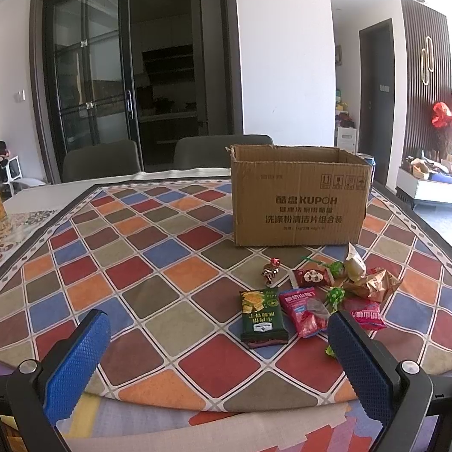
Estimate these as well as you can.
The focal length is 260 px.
<question>A case fits the plain brown cardboard box at (294, 196) snugly. Would there be room to spare if the green cracker packet at (263, 319) were put in it instead?</question>
<answer>yes</answer>
<question>Which word should not go in the gap of 'in real life, the plain brown cardboard box at (294, 196) is ___ than the green cracker packet at (263, 319)', smaller or bigger?</question>
<answer>smaller</answer>
